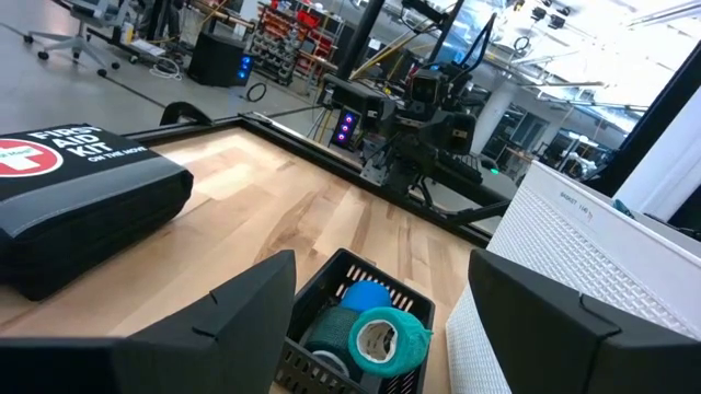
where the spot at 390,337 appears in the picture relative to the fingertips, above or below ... below
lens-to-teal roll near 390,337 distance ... 10.3 inches
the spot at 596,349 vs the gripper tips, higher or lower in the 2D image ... lower
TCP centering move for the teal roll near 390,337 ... 0.7 inches to the right, then 5.1 inches down
